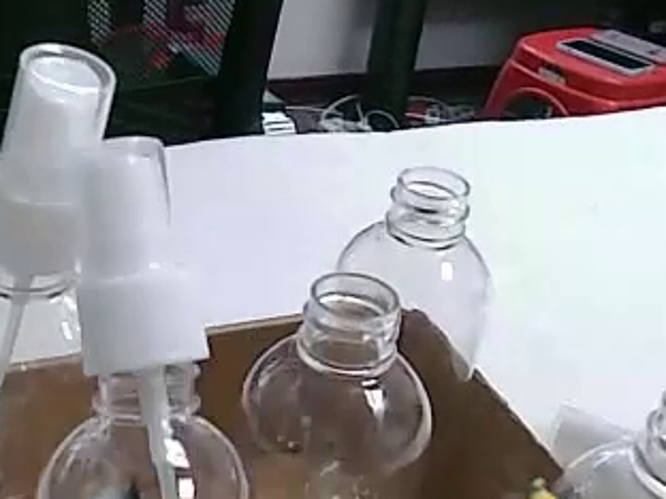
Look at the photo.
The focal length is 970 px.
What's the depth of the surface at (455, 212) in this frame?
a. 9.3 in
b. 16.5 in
a. 9.3 in
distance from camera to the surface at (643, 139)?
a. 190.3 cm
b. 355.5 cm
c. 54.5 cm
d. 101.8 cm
c. 54.5 cm
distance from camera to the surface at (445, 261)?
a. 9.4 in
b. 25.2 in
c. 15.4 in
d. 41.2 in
a. 9.4 in
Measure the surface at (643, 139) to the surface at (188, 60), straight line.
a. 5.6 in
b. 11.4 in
b. 11.4 in
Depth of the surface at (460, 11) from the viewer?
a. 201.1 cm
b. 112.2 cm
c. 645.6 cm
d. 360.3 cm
a. 201.1 cm
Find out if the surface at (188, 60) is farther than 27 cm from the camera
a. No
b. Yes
b. Yes
